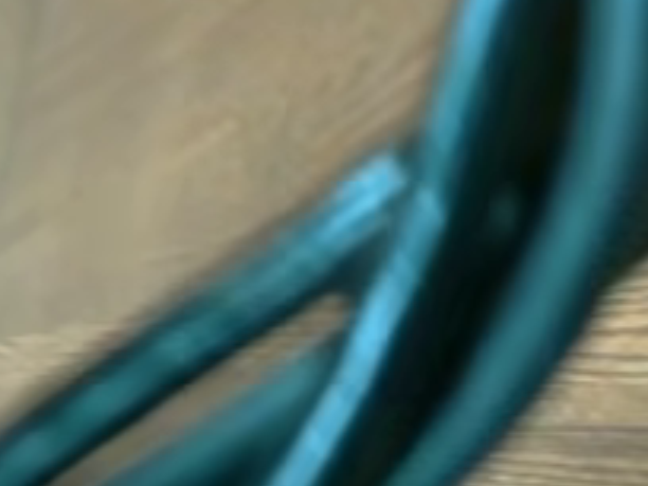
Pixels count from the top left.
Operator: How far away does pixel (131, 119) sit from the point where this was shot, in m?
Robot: Approx. 0.815 m
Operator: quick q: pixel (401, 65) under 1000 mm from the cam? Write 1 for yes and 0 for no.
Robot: 1
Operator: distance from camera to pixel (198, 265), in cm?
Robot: Approx. 65.6 cm
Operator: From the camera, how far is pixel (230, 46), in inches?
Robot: Approx. 27.7 in
